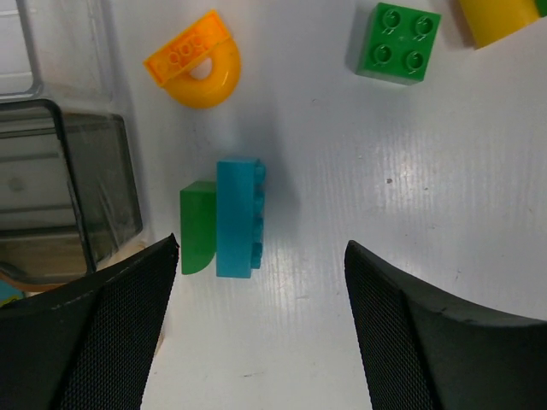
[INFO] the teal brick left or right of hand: left
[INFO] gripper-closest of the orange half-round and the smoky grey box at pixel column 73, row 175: smoky grey box
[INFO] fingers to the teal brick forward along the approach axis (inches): 1.0
